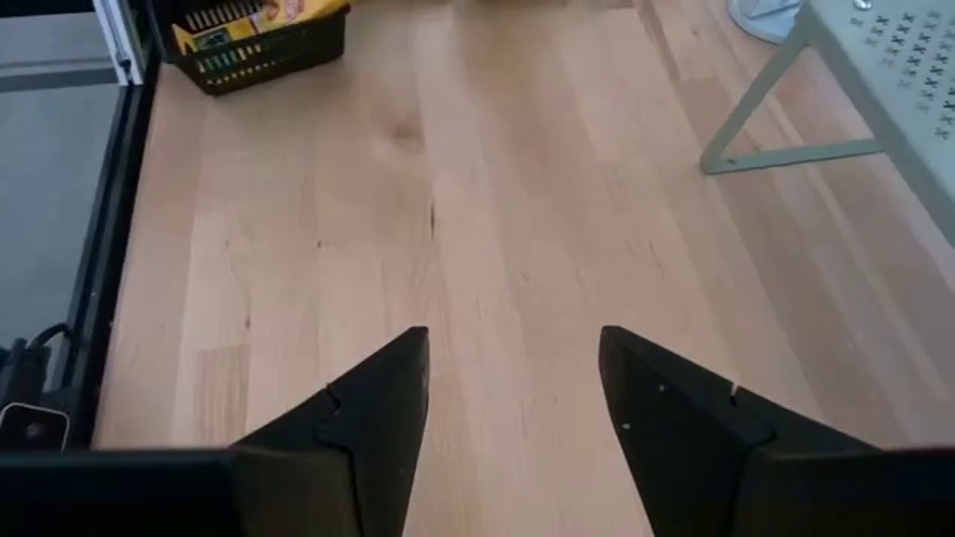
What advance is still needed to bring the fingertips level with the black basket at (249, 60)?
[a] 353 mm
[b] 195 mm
[a]
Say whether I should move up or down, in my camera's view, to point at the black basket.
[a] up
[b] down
[a]
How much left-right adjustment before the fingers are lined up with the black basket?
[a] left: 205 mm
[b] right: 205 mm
[a]
